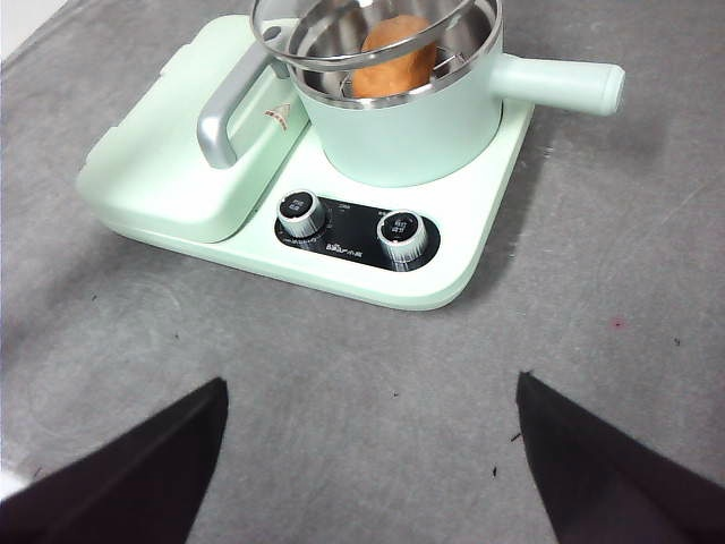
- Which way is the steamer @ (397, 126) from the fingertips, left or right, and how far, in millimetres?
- 17 mm to the right.
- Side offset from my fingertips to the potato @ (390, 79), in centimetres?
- Estimate: 1.2 cm to the right.
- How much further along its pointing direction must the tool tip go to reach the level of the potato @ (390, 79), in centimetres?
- 27.2 cm or so.
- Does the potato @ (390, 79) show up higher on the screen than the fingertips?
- Yes.
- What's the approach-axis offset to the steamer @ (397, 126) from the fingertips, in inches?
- I'd say 10.0 in.
